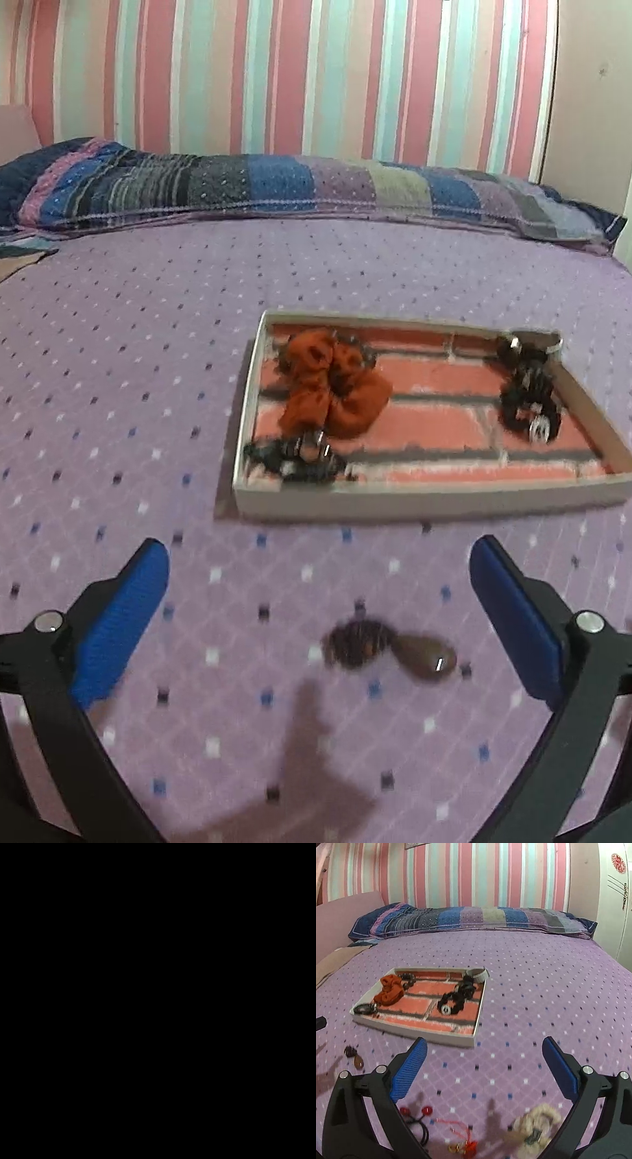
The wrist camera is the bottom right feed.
> What is the true 3D distance from the surface at (412,907) to the surface at (436,989)? (in meters)
1.456m or so.
> Quick one: depth of the orange scrunchie near (390,990)? (in meters)
About 0.364m.
> How far from the shallow brick-patterned tray near (415,1031) is the striped pillow near (468,917)? (in meters)
Somewhere around 0.946m.
> State how much farther from the camera the striped pillow near (468,917) is than the surface at (436,989). (in meters)
The striped pillow near (468,917) is farther by 0.537m.
> The shallow brick-patterned tray near (415,1031) is how far from the camera? (in meters)
Approximately 0.255m.
> What distance separates the surface at (473,1075) from the camera? (in meters)
About 0.216m.
> Give me the range from the camera to the surface at (462,1123). (in meters)
I'd estimate 0.153m.
